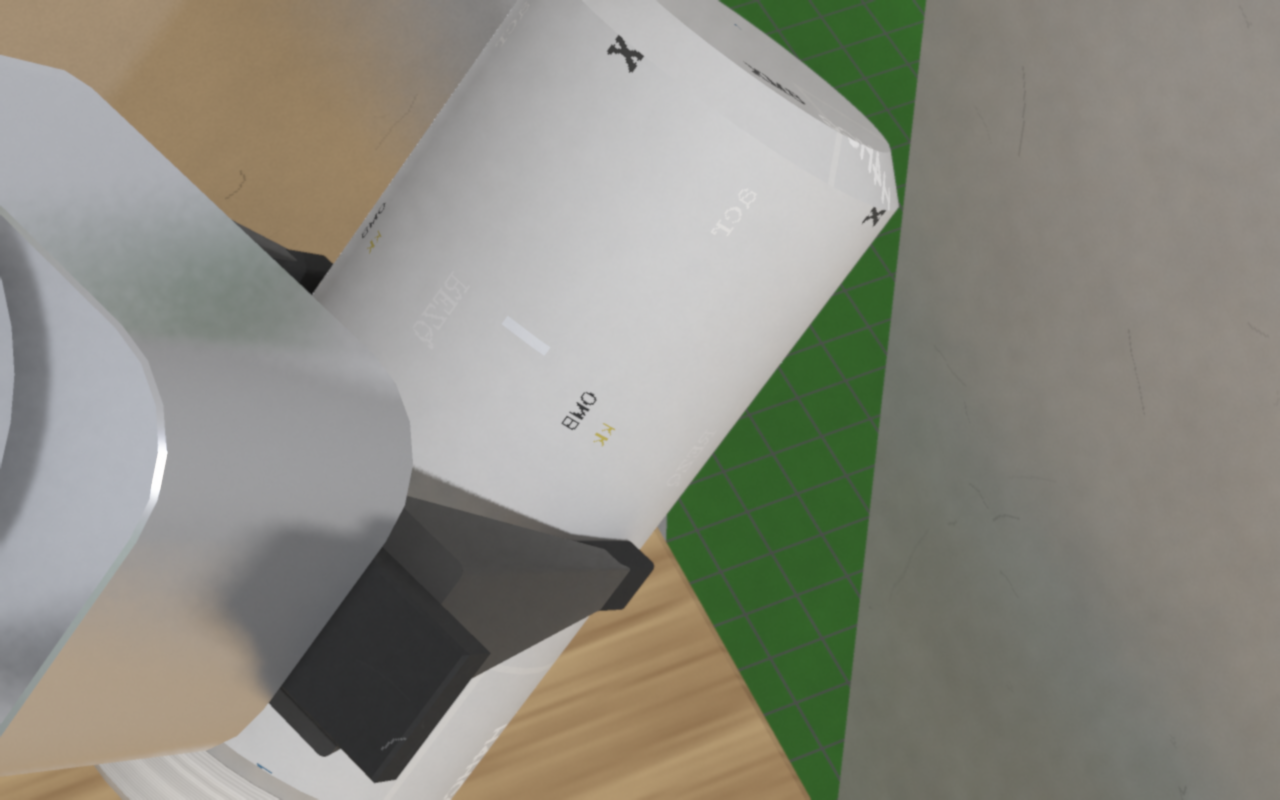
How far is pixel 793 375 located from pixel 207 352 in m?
1.439

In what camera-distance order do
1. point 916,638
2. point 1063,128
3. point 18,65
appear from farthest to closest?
point 916,638 > point 1063,128 > point 18,65

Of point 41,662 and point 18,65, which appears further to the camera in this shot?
point 18,65

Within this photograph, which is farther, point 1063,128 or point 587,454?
point 1063,128

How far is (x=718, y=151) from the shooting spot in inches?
14.88

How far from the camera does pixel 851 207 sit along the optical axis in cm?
38.9

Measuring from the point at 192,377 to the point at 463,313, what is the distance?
10.8 centimetres

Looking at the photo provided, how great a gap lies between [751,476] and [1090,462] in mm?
956

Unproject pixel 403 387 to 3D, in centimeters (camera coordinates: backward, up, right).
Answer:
(-39.2, 0.2, -3.4)

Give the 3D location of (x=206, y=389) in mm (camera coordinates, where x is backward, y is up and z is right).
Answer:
(-284, 1, -45)

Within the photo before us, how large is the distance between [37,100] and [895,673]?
2.067 ft

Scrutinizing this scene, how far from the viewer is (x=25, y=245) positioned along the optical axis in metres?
0.283

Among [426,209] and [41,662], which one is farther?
[426,209]

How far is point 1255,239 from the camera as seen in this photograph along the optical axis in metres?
0.597

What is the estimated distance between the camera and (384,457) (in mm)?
313

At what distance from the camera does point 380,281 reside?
0.397m

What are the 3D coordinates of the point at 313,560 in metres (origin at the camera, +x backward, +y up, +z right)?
(-0.309, -0.018, -0.037)

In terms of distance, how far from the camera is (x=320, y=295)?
410 mm

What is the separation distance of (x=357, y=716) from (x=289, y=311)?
0.048 m

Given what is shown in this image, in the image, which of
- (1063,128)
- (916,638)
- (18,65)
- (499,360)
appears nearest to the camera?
(18,65)

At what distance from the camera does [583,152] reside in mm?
381

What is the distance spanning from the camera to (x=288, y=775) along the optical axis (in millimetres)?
406

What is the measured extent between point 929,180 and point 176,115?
0.234 m
